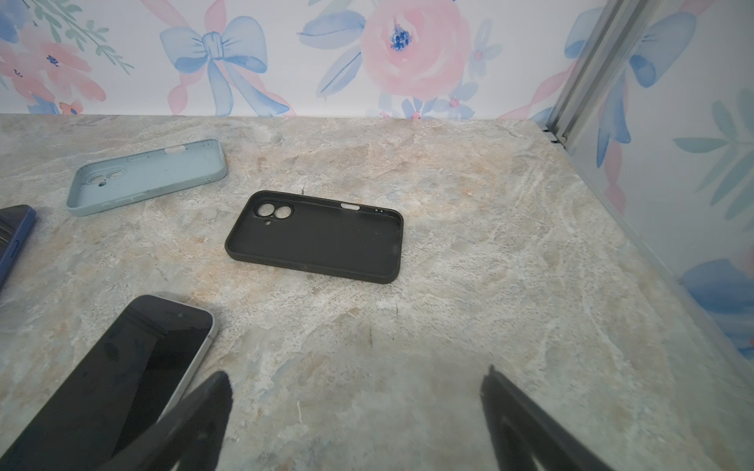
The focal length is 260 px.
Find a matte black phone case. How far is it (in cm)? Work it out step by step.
Location: (318, 236)
Edge pixels: (235, 222), (401, 249)
Size in the image = √((401 − 235)² + (249 − 222)²) = 168 px
True size ≈ 15.6 cm
Depth = focal length × true size / size in the image = 260 × 15.6 / 168 = 24.1 cm
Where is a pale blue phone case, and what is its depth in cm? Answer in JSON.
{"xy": [146, 175], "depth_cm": 29.9}
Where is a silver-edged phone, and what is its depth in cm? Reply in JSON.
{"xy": [122, 367], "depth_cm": 16.5}
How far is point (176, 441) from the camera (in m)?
0.07
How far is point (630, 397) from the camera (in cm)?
16.3
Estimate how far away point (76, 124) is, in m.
0.38
